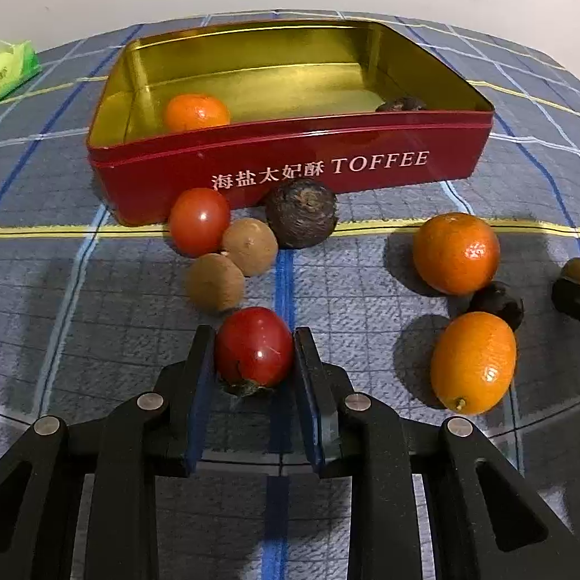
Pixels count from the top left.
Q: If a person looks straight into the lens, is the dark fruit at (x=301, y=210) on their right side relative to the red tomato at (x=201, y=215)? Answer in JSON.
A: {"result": "no"}
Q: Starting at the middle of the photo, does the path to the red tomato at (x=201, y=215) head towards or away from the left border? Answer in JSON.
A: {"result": "towards"}
